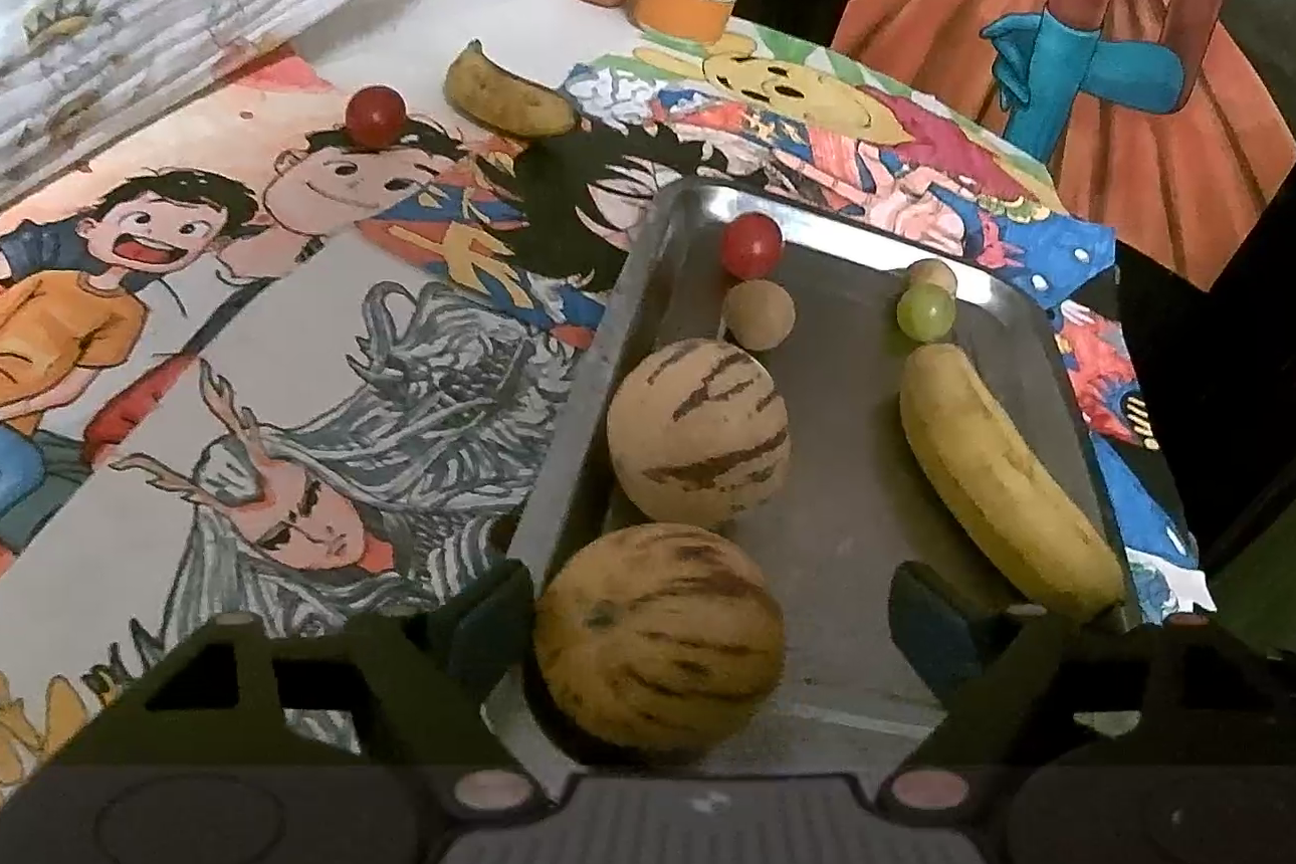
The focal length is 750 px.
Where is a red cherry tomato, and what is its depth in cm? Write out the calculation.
Position in the image: (751, 242)
Opposite edges: (721, 246), (783, 246)
Size in the image = 783 − 721 = 62 px
Real size ≈ 2.7 cm
Distance = focal length × real size / size in the image = 750 × 2.7 / 62 = 32.7 cm
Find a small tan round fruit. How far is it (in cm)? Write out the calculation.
Position in the image: (757, 310)
Opposite edges: (751, 280), (768, 349)
Size in the image = √((768 − 751)² + (349 − 280)²) = 71 px
Real size ≈ 2.7 cm
Distance = focal length × real size / size in the image = 750 × 2.7 / 71 = 28.5 cm
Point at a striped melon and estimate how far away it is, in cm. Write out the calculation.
Position in the image: (701, 451)
Opposite edges: (616, 475), (777, 391)
Size in the image = √((777 − 616)² + (475 − 391)²) = 182 px
Real size ≈ 4.8 cm
Distance = focal length × real size / size in the image = 750 × 4.8 / 182 = 19.8 cm
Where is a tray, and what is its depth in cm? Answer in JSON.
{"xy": [857, 505], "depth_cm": 24.3}
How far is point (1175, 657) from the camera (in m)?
0.077
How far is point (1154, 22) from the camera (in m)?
0.669
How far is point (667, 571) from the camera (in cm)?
14.5
